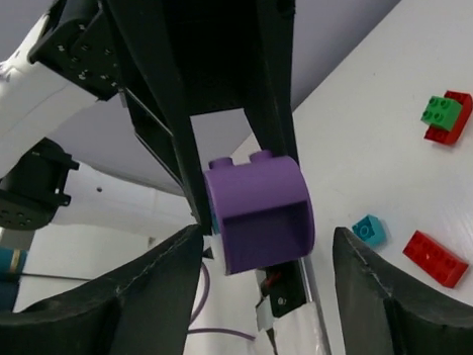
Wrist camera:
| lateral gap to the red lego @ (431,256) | 16.4 cm to the right |
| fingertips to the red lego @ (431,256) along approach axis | 13.0 cm |
